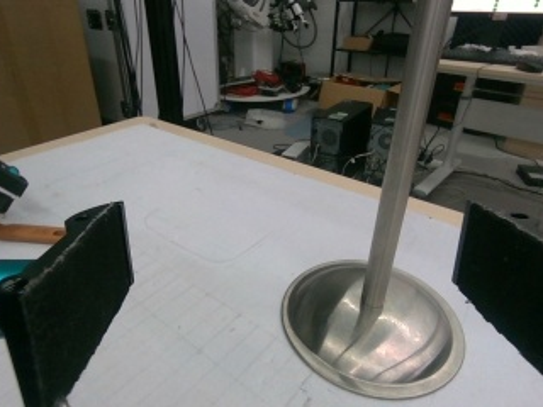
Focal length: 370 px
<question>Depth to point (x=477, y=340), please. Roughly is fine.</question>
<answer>0.30 metres</answer>
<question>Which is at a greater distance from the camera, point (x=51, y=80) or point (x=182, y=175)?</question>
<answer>Point (x=51, y=80)</answer>
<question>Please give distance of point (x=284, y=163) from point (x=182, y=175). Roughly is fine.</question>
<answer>0.17 metres</answer>
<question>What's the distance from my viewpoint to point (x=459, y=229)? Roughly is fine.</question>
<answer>0.44 metres</answer>
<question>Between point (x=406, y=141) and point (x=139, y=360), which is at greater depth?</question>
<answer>Point (x=139, y=360)</answer>
